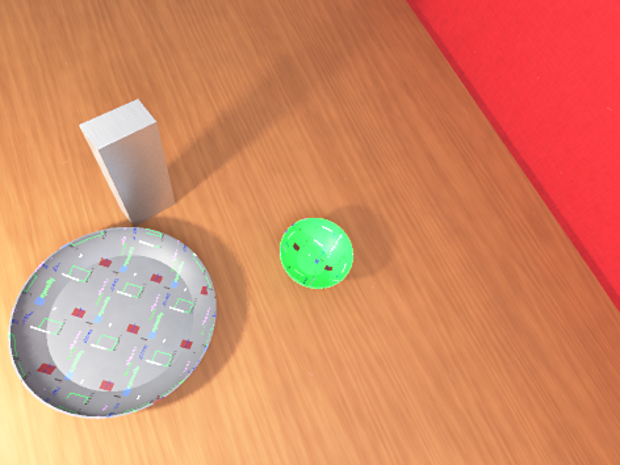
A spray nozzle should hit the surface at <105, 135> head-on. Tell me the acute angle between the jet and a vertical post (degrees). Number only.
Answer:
1
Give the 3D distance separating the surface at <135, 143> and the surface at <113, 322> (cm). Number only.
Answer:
25.5
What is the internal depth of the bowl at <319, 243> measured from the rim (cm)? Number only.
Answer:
3.7
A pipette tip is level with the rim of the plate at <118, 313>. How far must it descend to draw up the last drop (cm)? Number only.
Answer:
3.1
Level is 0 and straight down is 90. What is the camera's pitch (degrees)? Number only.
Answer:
65
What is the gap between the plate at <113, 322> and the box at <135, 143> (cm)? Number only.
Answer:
1.3
